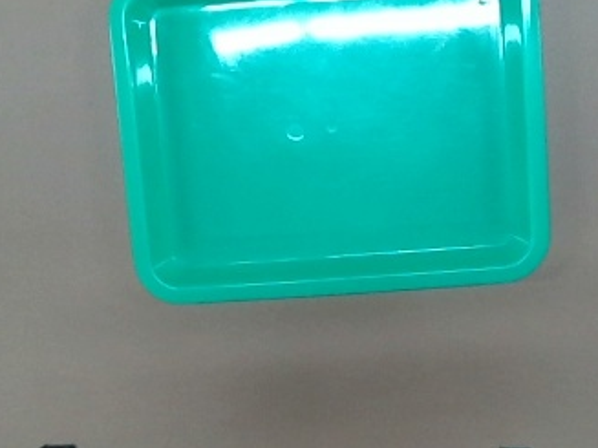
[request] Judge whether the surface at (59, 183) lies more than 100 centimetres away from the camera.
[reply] no
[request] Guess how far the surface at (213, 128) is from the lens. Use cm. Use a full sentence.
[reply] The camera sees the surface at (213, 128) at a depth of 58.7 centimetres.
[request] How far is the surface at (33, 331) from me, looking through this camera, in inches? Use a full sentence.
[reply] Relative to the camera, the surface at (33, 331) sits at a depth of 24.6 inches.
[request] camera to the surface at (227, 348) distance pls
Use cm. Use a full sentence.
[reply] The surface at (227, 348) has a depth from the camera of 61.2 centimetres.
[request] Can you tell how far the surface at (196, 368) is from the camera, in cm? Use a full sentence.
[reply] In this image, the depth of the surface at (196, 368) is roughly 61.7 centimetres.
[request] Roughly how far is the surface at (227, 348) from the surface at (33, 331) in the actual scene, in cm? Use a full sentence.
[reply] The vector from the surface at (227, 348) to the surface at (33, 331) has a length of 16.9 centimetres.
